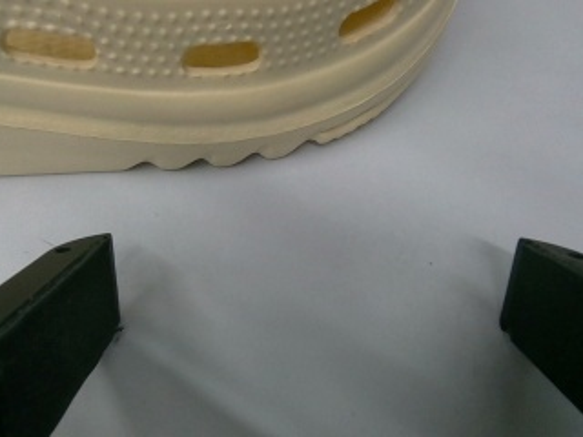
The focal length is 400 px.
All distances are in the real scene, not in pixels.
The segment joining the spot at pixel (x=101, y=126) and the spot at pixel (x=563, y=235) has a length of 13.2 cm.
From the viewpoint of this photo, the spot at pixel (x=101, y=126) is 9.6 cm away.
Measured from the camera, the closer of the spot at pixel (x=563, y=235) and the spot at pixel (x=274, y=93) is the spot at pixel (x=274, y=93).
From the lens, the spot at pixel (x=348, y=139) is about 12.9 cm away.
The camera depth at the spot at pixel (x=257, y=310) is 10.3 cm.
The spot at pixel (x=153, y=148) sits 10.5 cm from the camera.
